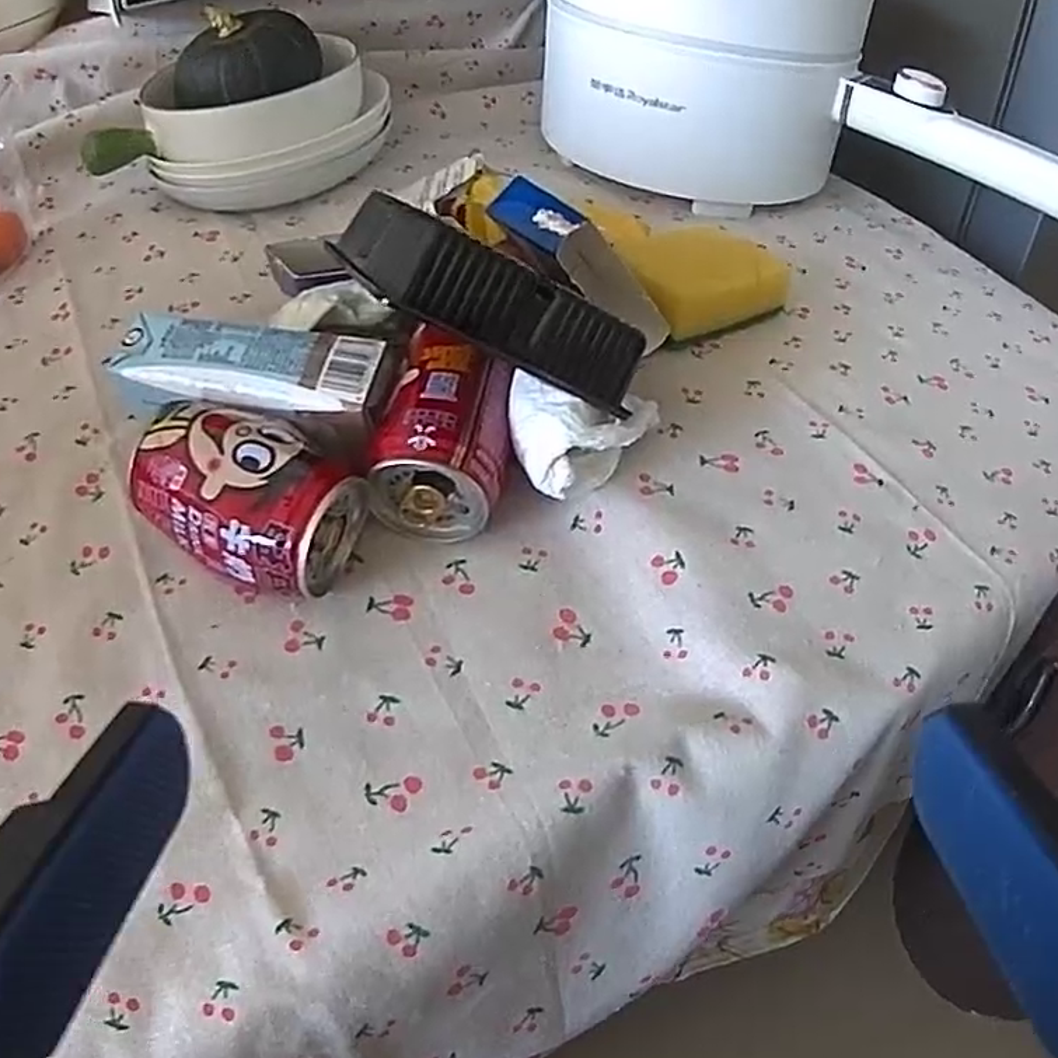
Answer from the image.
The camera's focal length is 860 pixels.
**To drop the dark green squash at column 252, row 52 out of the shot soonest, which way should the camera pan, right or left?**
Right

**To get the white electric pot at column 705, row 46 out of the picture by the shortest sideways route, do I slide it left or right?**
Right

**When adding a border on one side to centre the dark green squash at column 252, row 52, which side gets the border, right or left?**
Left

